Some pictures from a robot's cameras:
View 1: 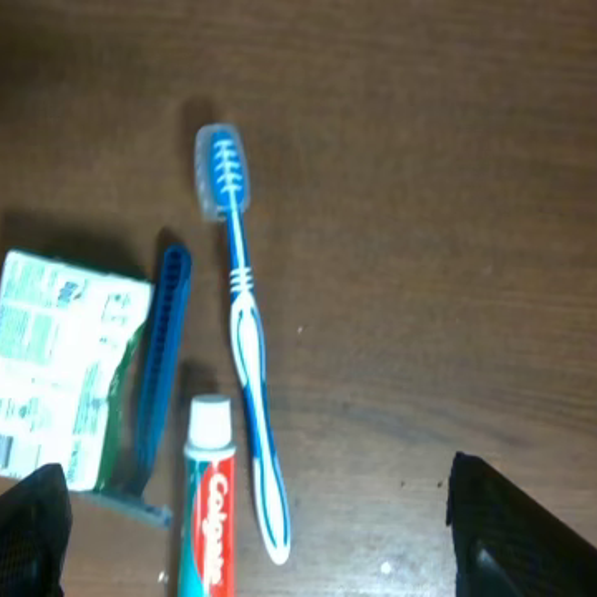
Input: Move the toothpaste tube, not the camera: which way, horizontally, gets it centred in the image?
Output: right
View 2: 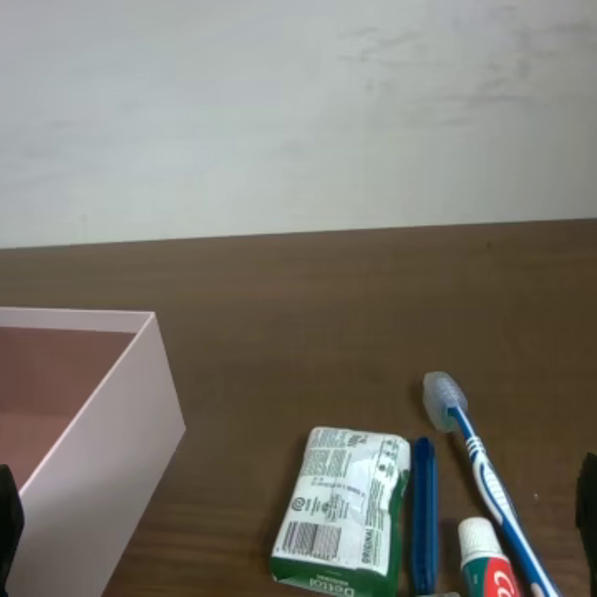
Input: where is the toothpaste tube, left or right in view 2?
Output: right
